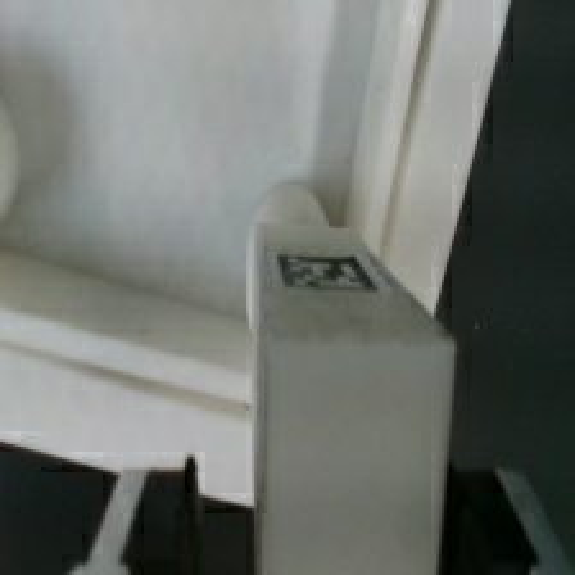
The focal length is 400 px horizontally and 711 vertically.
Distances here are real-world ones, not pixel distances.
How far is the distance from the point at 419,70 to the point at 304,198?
0.04m

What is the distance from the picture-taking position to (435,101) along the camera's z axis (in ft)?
0.42

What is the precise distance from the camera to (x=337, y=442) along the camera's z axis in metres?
0.06

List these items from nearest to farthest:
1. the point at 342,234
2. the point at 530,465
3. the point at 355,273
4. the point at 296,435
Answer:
the point at 296,435, the point at 355,273, the point at 342,234, the point at 530,465

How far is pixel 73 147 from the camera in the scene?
142mm

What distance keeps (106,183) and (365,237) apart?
9.2 centimetres

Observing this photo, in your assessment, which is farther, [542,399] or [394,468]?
[542,399]

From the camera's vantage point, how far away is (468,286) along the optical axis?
17.6cm

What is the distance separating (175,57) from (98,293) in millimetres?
54

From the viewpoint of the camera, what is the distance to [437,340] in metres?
0.07

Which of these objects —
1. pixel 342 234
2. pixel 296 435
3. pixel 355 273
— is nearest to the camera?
pixel 296 435

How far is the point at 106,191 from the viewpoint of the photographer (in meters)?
0.15

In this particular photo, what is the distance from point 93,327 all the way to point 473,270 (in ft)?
0.49

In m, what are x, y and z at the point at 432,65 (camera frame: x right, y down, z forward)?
(0.043, -0.038, 0.126)

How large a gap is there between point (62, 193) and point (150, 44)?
0.143 feet

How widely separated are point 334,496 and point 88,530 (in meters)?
0.16

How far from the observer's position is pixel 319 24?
0.14 m

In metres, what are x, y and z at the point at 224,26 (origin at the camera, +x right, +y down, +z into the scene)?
(-0.023, -0.050, 0.140)

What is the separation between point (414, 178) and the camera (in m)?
0.13

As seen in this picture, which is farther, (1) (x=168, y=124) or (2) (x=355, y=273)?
(1) (x=168, y=124)

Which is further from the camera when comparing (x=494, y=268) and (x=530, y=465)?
(x=530, y=465)

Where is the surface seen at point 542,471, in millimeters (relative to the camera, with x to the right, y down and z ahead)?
(126, 53, 203)

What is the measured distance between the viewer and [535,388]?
192 millimetres
